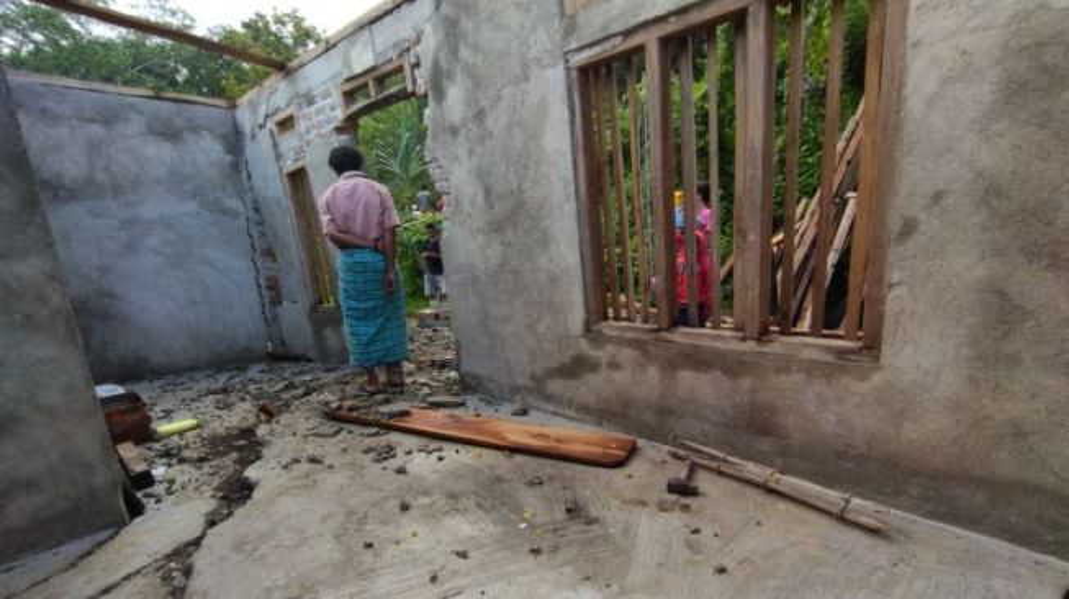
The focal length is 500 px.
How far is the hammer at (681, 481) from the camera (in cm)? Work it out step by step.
Opposite edges: (686, 460), (686, 497)
Physical size across the line of sight ≈ 17.7 cm
Apparent size = 497 - 460 = 37 px
Depth = focal length × physical size / apparent size = 500 × 17.7 / 37 = 239.2 cm
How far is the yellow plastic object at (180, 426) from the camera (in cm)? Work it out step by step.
Opposite edges: (155, 433), (201, 422)
Physical size across the line of sight ≈ 36.2 cm
Apparent size = √((201 - 155)² + (433 - 422)²) = 47 px
Depth = focal length × physical size / apparent size = 500 × 36.2 / 47 = 385.1 cm
